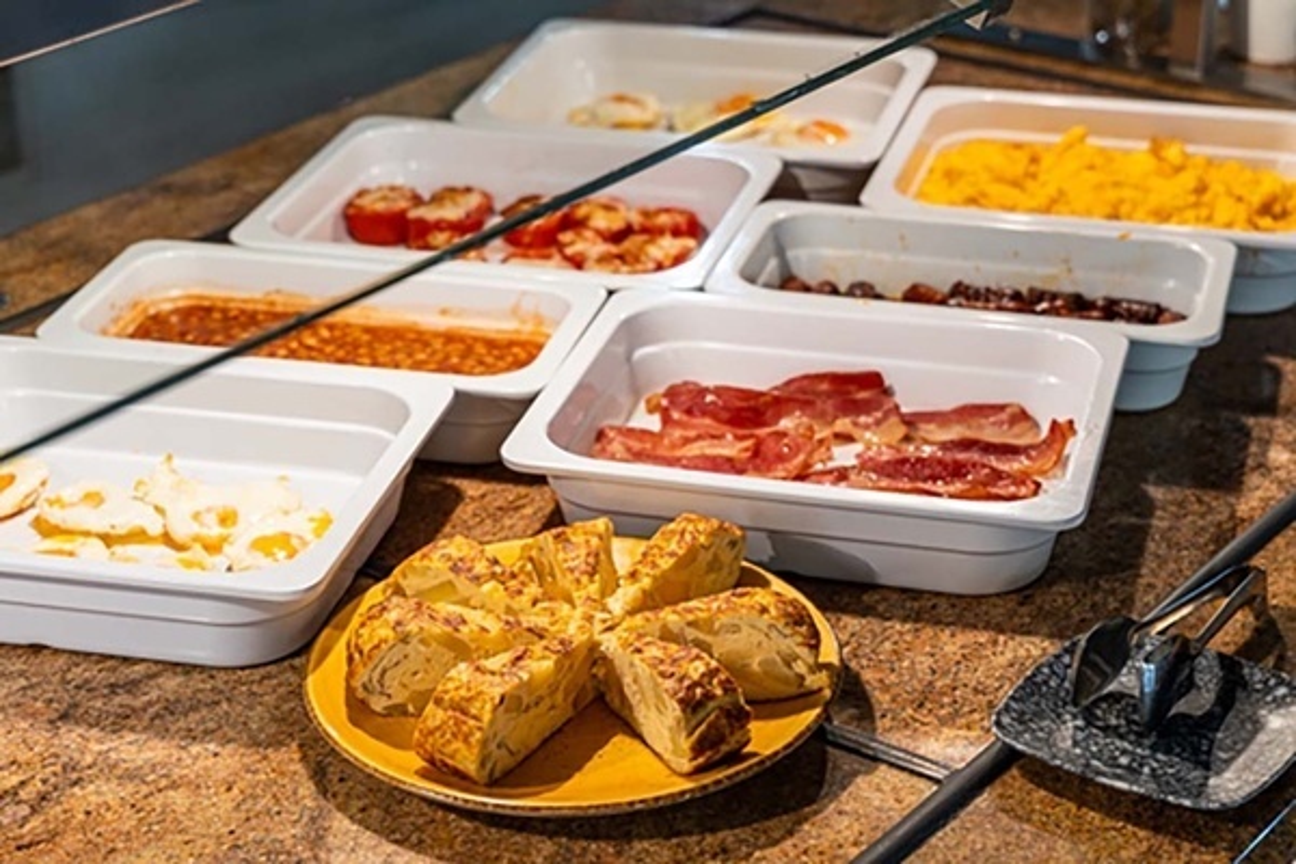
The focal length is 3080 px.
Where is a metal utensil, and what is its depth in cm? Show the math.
Position in the image: (1184, 651)
Edge pixels: (1139, 720), (1256, 567)
Span in pixels = √((1256 - 1139)² + (720 - 567)²) = 193 px
True span ≈ 9.5 cm
Distance from the camera = focal length × true span / span in pixels = 3080 × 9.5 / 193 = 151.6 cm
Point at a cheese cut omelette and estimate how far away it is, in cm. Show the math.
Position in the image: (746, 638)
Edge pixels: (627, 618), (828, 672)
Span in pixels = √((828 - 627)² + (672 - 618)²) = 208 px
True span ≈ 10.3 cm
Distance from the camera = focal length × true span / span in pixels = 3080 × 10.3 / 208 = 152.5 cm
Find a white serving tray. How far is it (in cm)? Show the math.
Position in the image: (800, 508)
Edge pixels: (532, 409), (1098, 452)
Span in pixels = √((1098 - 532)² + (452 - 409)²) = 568 px
True span ≈ 32.8 cm
Distance from the camera = focal length × true span / span in pixels = 3080 × 32.8 / 568 = 177.9 cm
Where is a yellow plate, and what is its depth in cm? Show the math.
Position in the image: (573, 750)
Edge pixels: (314, 720), (806, 733)
Span in pixels = √((806 - 314)² + (733 - 720)²) = 492 px
True span ≈ 23.9 cm
Distance from the camera = focal length × true span / span in pixels = 3080 × 23.9 / 492 = 149.6 cm
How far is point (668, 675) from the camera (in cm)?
146.8
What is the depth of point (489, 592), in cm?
154.6
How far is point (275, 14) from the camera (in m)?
1.600
